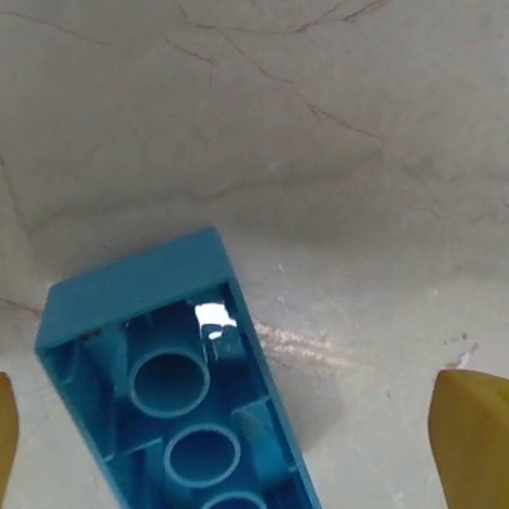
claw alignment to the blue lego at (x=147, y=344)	left 1.2 cm and up 0.9 cm
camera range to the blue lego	9.2 cm
